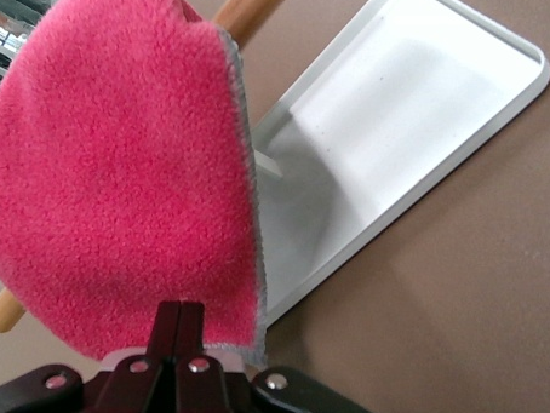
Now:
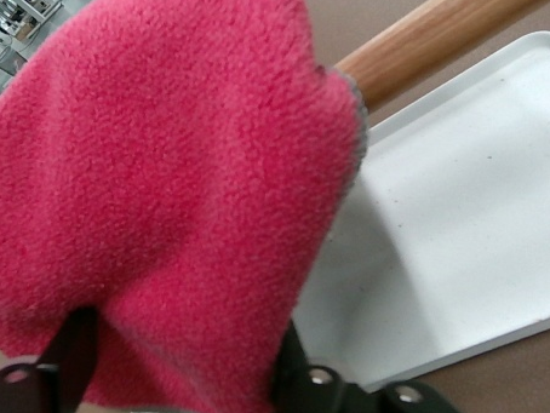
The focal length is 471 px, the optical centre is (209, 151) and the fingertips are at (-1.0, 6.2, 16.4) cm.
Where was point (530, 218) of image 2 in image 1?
[412, 113]
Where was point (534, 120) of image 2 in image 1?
[406, 41]
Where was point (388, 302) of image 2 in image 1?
[328, 208]
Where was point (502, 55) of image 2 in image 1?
out of view
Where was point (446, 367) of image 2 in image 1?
[373, 239]
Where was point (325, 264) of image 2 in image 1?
[280, 197]
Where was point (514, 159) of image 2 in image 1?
[397, 74]
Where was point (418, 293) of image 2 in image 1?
[347, 194]
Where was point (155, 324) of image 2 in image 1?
[147, 240]
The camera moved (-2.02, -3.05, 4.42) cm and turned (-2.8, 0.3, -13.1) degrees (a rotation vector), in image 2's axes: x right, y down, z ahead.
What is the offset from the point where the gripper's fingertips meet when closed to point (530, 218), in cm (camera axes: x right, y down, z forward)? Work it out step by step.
In image 1: (412, 113)
Lens distortion: small
Without the rotation = (412, 113) rotated by (2.8, -0.3, 13.1) degrees = (416, 137)
Disparity in x = 416 - 530 = -114 px
Pixels from centre = 416 - 209 = 207 px
Depth = (focal length · move right - pixels from centre · move ahead) / disparity = (471 · (-2.02) - 207 · 4.42) / (-114) = (-951.42 - 914.94) / (-114) = -1866.36 / (-114) = 16.4 cm
Right of the camera = (x - centre x) · depth / focal length = (530 - 209) · 16.4 / 471 = 11.2 cm
Down from the camera = (y - centre y) · depth / focal length = (218 - 151) · 16.4 / 471 = 2.3 cm
From the fingertips = (right, down, depth) - fingertips = (11.2, 2.3, 16.4) - (-1.0, 6.2, 16.4) = (12.2, -3.9, 0.0) cm
Between the fingers? no
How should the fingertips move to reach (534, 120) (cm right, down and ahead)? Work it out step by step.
In image 1: (406, 41)
Lens distortion: small
Without the rotation = (406, 41) rotated by (2.8, -0.3, 13.1) degrees = (428, 65)
Disparity in x = 428 - 534 = -106 px
Pixels from centre = 428 - 209 = 219 px
Depth = (focal length · move right - pixels from centre · move ahead) / disparity = (471 · (-2.02) - 219 · 4.42) / (-106) = (-951.42 - 967.98) / (-106) = -1919.4 / (-106) = 18.1 cm
Right of the camera = (x - centre x) · depth / focal length = (534 - 209) · 18.1 / 471 = 12.5 cm
Down from the camera = (y - centre y) · depth / focal length = (120 - 151) · 18.1 / 471 = -1.2 cm
From the fingertips = (right, down, depth) - fingertips = (12.5, -1.2, 18.1) - (-1.0, 6.2, 16.4) = (13.5, -7.4, 1.7) cm
Between the fingers? no
